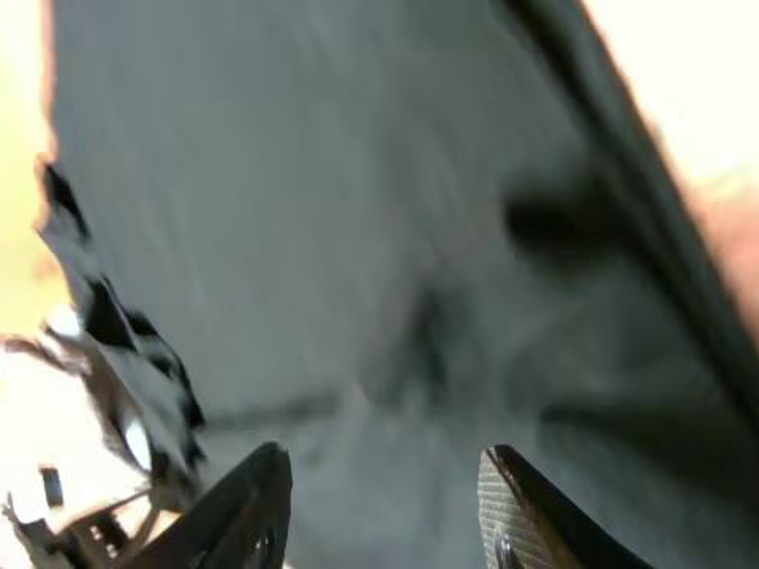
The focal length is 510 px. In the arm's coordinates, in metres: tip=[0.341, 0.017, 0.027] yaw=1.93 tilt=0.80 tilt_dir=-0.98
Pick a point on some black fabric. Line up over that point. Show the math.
Black fabric: pixel (372, 206)
Going straight down, the gripper lands at: (504, 368)
Error right in the picture ≈ -0.045 m
Error up in the picture ≈ 0.025 m
Picture right, in the arm's axes = (cos(yaw), sin(yaw)) = (cos(1.93), sin(1.93)) = (-0.352, 0.936)
Picture up, in the arm's axes = (-sin(yaw), cos(yaw)) = (-0.936, -0.352)
Move = error right × picture right + error up × picture up = -0.045 × (-0.352, 0.936) + 0.025 × (-0.936, -0.352) = (-0.008, -0.051) m
Target = tip + move = (0.341, 0.017) + (-0.008, -0.051) = (0.333, -0.034) m
Distance to move = √((-0.008)² + (-0.051)²) = 0.052 m
Lined up before the move (within 0.02 m)? 0.052 ≥ 0.02, so no
